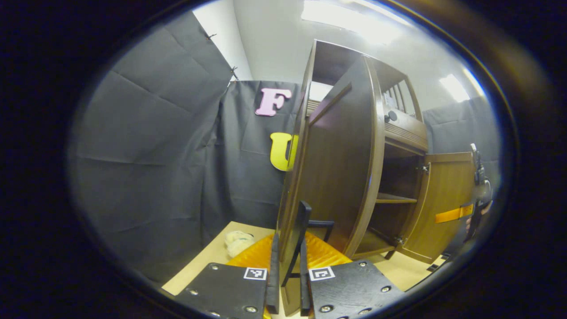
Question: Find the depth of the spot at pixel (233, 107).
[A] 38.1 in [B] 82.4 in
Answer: A

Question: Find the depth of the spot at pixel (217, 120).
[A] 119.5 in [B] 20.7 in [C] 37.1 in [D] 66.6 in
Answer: C

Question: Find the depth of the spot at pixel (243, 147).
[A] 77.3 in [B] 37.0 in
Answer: B

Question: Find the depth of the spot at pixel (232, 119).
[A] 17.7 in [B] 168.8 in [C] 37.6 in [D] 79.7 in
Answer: C

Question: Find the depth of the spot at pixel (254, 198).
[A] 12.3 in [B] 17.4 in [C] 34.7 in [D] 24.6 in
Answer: C

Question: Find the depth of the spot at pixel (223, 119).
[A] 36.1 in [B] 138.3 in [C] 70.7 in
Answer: A

